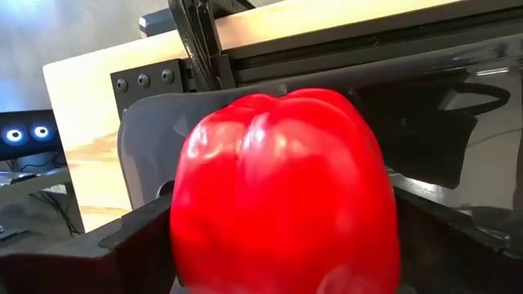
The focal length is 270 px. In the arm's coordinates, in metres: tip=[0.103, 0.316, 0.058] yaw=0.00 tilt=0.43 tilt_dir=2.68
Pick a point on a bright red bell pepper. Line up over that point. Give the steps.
Bright red bell pepper: pixel (281, 188)
Where the gripper would land: (288, 195)
Gap right in the picture ~ 0.009 m, ignoring height (the point only appears left of the landing spot because of the viewpoint)
Gap up in the picture ~ 0.014 m
Picture right, in the arm's axes = (cos(yaw), sin(yaw)) = (cos(0.00), sin(0.00)) = (1.000, 0.000)
Picture up, in the arm's axes = (-sin(yaw), cos(yaw)) = (0.000, 1.000)
Move = gap right * picture right + gap up * picture up = 0.009 * (1.000, 0.000) + 0.014 * (0.000, 1.000) = (0.009, 0.014) m
Target = tip + move = (0.103, 0.316) + (0.009, 0.014) = (0.112, 0.330) m
Distance to move = sqrt(0.009**2 + 0.014**2) = 0.017 m
Already lined up (within 0.02 m)? 0.017 < 0.02, so yes
